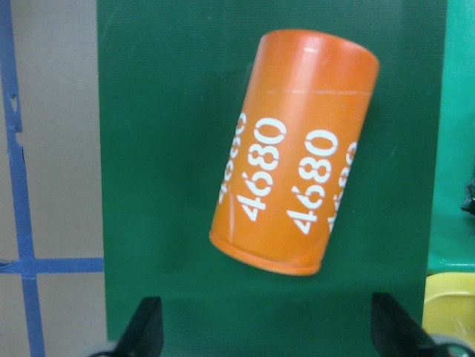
What's the plain orange cylinder's width? (in millimetres)
Answer: approximately 45 millimetres
How far is the plain orange cylinder from me, looking through this camera? (in millimetres)
Answer: approximately 117 millimetres
What's the overall length of the plain orange cylinder? (in millimetres)
Answer: approximately 84 millimetres
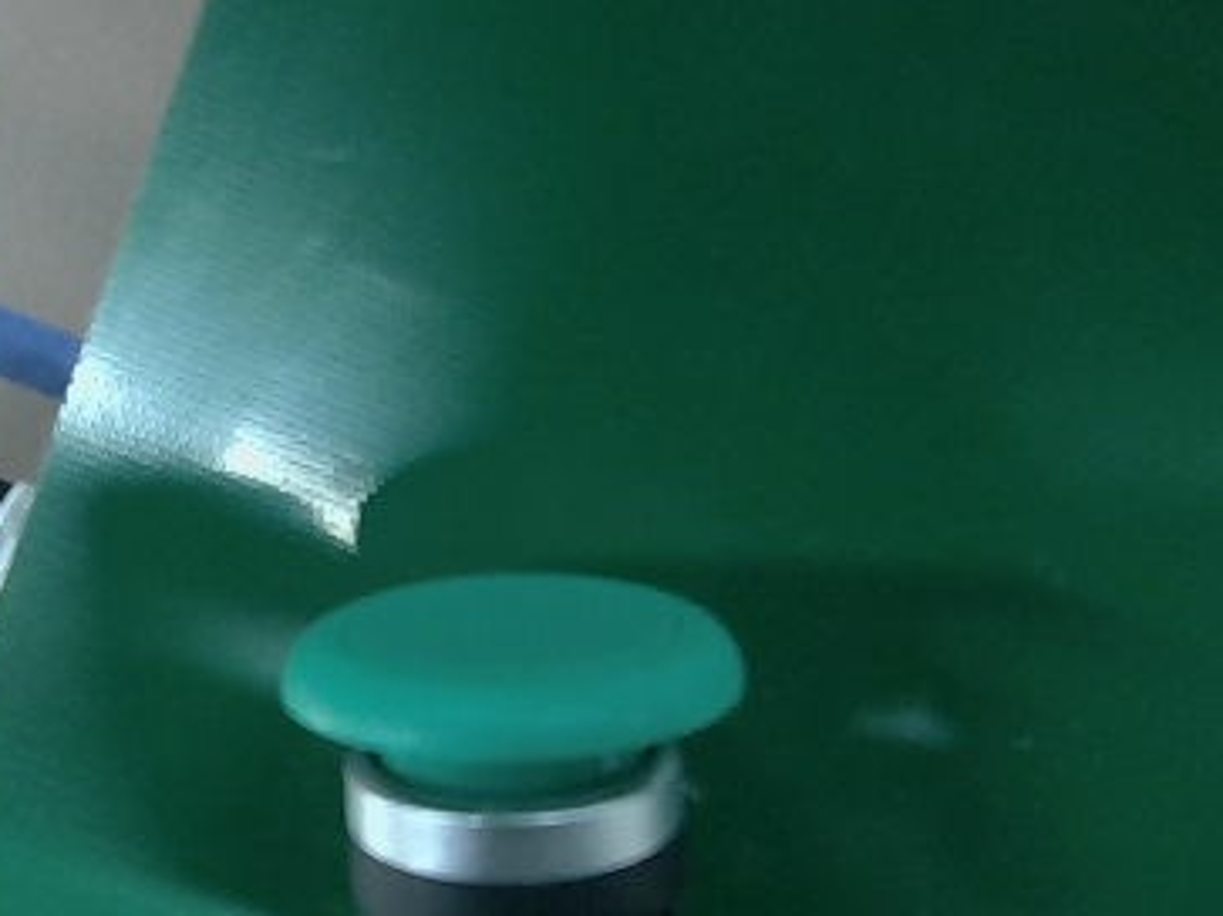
How far is the green-capped button from me, looking through this camera? (in millimetres)
Answer: approximately 130 millimetres
What's the overall length of the green-capped button? (in millimetres)
Answer: approximately 40 millimetres
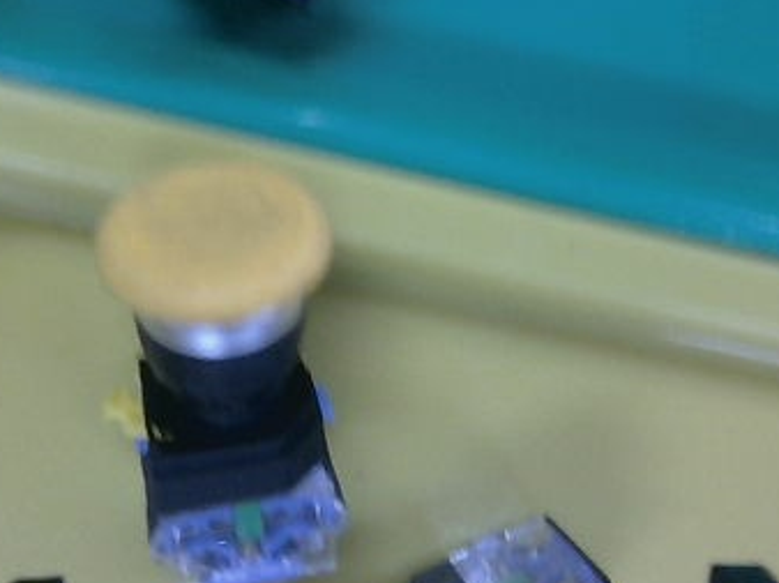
How far is the yellow button seen at 222,240 from me, looking through this camera? (in millimetres)
Answer: approximately 171 millimetres
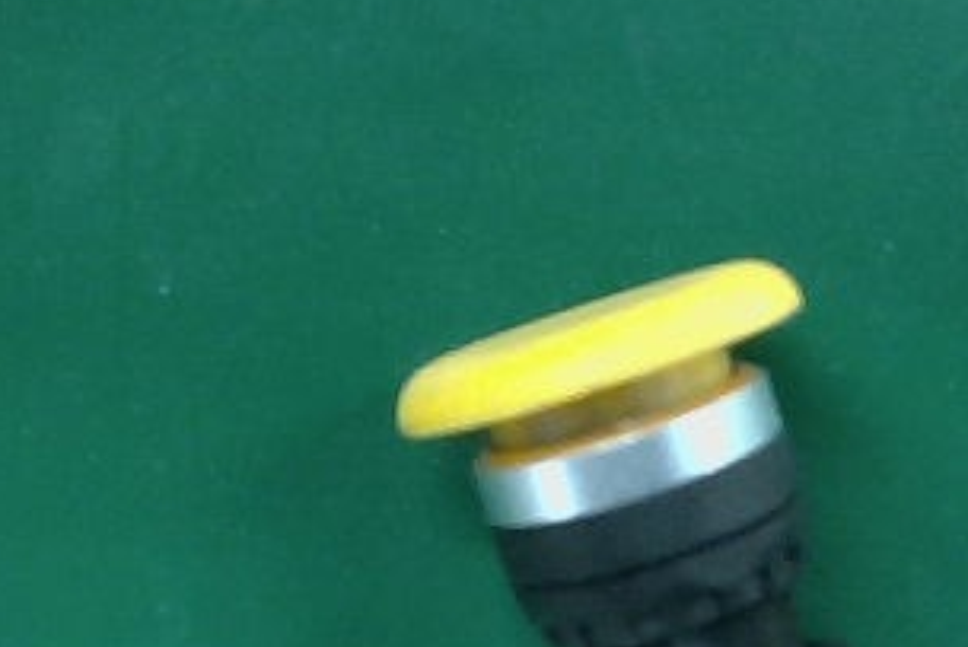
How far is the yellow button seen at 657,326 from me, looking through this camera? (in millimetres)
Answer: approximately 137 millimetres
